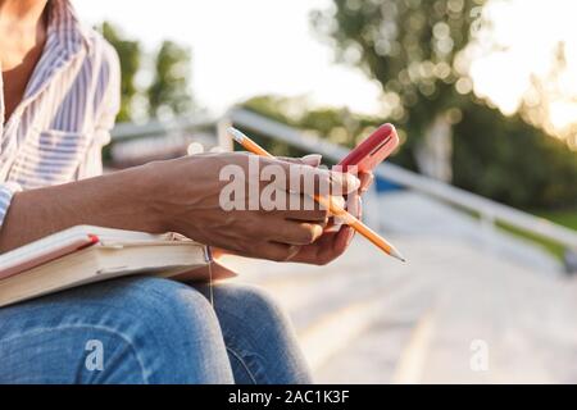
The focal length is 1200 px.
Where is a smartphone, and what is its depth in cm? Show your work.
Pixel: (372, 150)
Opposite edges: (342, 171), (395, 132)
Size in the image = sqrt((395 - 342)^2 + (171 - 132)^2) = 66 px
Real size ≈ 5.3 cm
Distance from the camera = focal length * real size / size in the image = 1200 * 5.3 / 66 = 96.4 cm
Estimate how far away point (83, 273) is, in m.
0.846
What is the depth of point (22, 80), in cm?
105.6
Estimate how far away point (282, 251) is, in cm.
91.7
